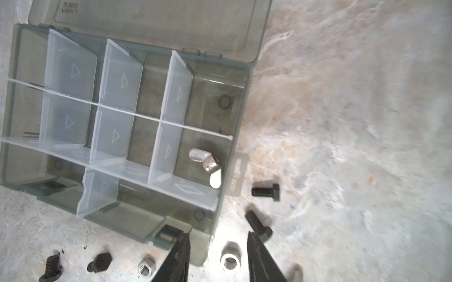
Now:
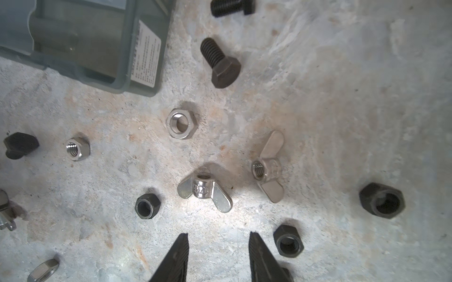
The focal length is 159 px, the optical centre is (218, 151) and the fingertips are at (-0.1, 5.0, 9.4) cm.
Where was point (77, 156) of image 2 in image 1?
[148, 275]
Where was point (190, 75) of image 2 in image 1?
[235, 225]
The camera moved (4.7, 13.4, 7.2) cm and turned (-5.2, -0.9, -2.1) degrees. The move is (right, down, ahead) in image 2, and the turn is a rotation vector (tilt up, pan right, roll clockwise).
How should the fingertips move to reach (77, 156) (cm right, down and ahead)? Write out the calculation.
In image 1: (148, 275)
Lens distortion: small, but non-square pixels can throw off triangulation
Depth ≈ 16.5 cm
Right of the camera = (x − centre x) × depth ÷ focal length = (77 − 218) × 16.5 ÷ 159 = -14.6 cm
Down from the camera = (y − centre y) × depth ÷ focal length = (156 − 151) × 16.5 ÷ 159 = 0.5 cm
From the fingertips = (right, down, depth) − fingertips = (-14.6, 0.5, 16.5) − (-0.1, 5.0, 9.4) = (-14.5, -4.5, 7.1) cm
Is that point where the fingertips would close? no
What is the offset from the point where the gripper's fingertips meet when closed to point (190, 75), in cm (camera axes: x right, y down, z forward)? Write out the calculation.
In image 1: (235, 225)
Lens distortion: small, but non-square pixels can throw off triangulation
Depth ≈ 14.0 cm
Right of the camera ≈ -2.4 cm
Down from the camera ≈ -6.4 cm
From the fingertips = (right, down, depth) − fingertips = (-2.4, -6.4, 14.0) − (-0.1, 5.0, 9.4) = (-2.3, -11.4, 4.6) cm
Is that point where the fingertips would close? no
